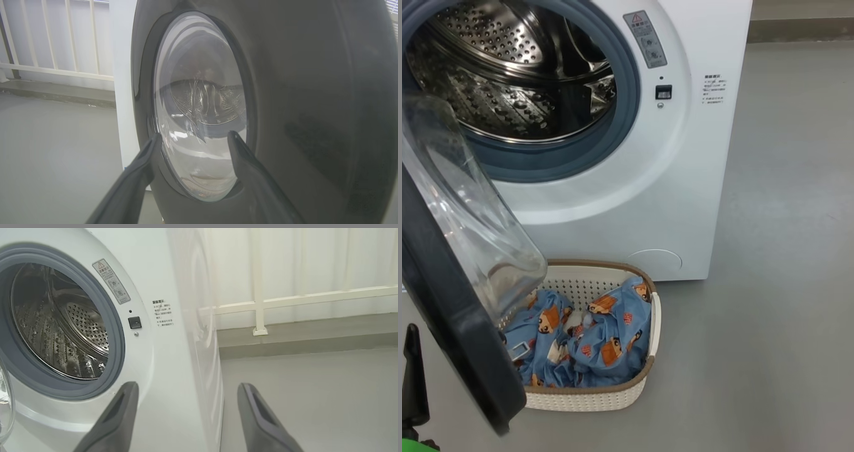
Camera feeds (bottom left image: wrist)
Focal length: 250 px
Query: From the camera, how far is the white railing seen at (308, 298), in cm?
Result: ~134.7 cm
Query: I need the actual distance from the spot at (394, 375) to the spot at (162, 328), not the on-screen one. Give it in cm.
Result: ~99.8 cm
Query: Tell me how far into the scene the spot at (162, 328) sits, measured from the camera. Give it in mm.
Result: ~450 mm
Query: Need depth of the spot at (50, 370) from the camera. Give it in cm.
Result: ~63.9 cm
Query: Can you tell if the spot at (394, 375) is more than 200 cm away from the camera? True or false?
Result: false
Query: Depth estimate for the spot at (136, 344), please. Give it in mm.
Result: ~491 mm
